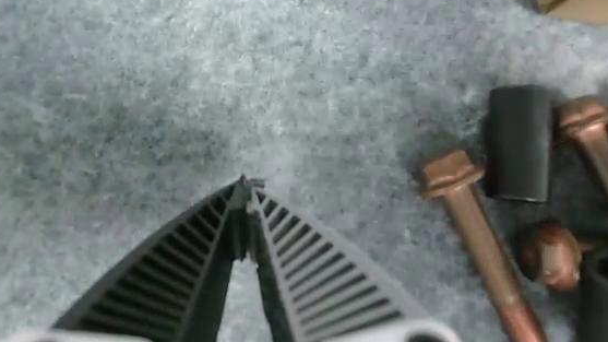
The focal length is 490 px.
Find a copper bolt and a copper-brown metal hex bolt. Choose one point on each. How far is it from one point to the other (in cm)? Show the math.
Copper bolt: pixel (452, 175), depth: about 14.5 cm
Copper-brown metal hex bolt: pixel (551, 251), depth: about 14.0 cm
Offset in the image plane: about 3.4 cm
Depth offset = 14.5 - 14.0 = 0.5 cm
Straight-line distance = sqrt(offset in the image plane^2 + depth offset^2) = sqrt(3.4^2 + 0.5^2) = 3.4 cm
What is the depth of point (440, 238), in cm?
15.4
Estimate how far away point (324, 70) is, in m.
0.164
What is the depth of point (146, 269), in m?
0.097
